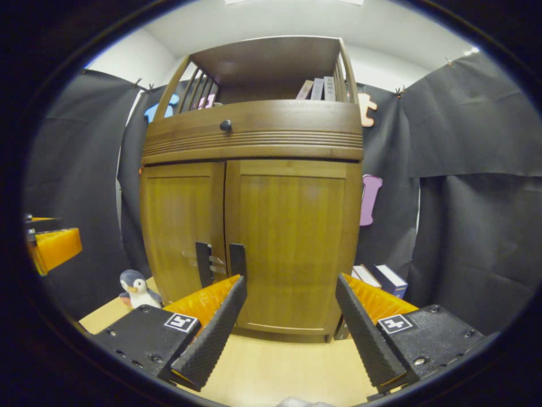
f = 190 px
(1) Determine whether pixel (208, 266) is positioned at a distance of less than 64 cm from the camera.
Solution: yes
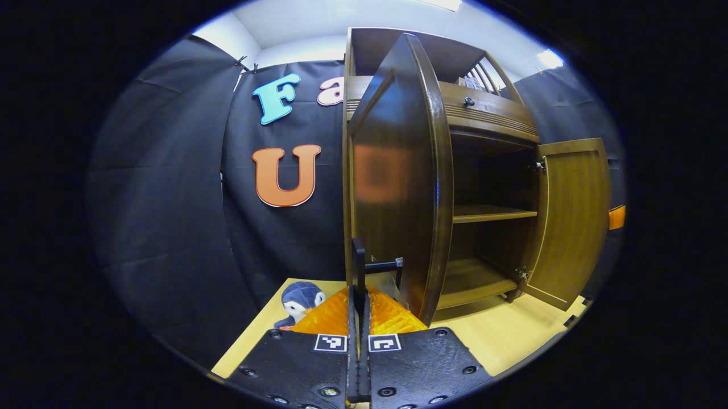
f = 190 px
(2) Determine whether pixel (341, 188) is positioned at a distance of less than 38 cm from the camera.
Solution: no
